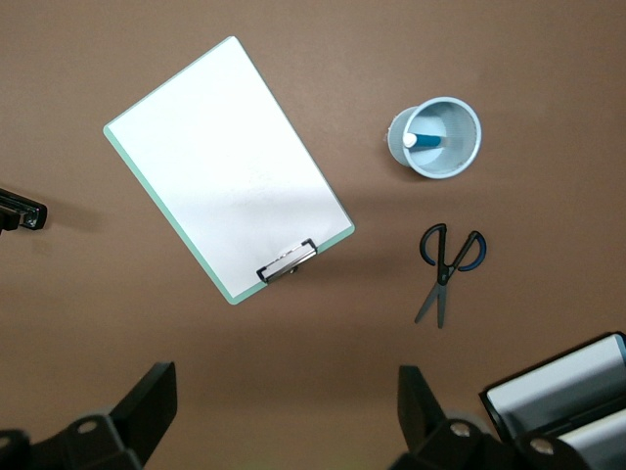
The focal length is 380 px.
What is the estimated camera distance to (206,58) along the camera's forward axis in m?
0.493

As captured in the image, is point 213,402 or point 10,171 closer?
point 10,171

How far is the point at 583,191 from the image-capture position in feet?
1.765

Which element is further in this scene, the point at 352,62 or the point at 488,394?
the point at 488,394

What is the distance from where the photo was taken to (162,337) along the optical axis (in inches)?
23.17

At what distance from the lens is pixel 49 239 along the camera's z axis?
0.551 meters

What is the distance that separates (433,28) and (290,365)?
1.723 feet

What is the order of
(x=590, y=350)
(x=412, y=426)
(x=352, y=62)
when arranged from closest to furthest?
(x=412, y=426) → (x=352, y=62) → (x=590, y=350)

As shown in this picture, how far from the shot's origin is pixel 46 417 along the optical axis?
2.039 feet

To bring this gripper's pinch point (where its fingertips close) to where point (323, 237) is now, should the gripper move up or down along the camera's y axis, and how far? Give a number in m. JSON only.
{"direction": "up", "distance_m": 0.059}

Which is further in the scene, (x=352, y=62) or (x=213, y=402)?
(x=213, y=402)

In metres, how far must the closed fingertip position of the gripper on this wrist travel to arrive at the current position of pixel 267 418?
0.524

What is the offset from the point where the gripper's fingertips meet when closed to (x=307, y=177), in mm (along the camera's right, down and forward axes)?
(0, -142, 366)

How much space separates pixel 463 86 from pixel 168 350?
0.580 metres

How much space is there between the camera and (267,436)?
63.2 cm

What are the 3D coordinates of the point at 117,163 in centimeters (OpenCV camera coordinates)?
(-27.6, -10.3, 52.5)

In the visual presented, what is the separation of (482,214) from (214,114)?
0.402m

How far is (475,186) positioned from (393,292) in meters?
0.193

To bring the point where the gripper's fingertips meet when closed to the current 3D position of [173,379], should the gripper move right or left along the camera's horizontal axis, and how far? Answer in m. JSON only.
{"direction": "left", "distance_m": 0.046}

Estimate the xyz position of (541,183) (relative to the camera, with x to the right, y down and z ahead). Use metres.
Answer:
(0.322, -0.076, 0.535)

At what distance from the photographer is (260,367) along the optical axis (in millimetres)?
602

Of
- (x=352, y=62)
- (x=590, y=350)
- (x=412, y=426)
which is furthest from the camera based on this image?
(x=590, y=350)

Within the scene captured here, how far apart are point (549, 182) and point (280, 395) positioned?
20.47 inches

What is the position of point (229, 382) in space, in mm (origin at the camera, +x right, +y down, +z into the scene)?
(-139, 235, 608)

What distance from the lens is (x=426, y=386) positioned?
5.12 inches

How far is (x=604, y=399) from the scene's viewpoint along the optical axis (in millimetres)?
589

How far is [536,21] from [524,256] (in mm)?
318
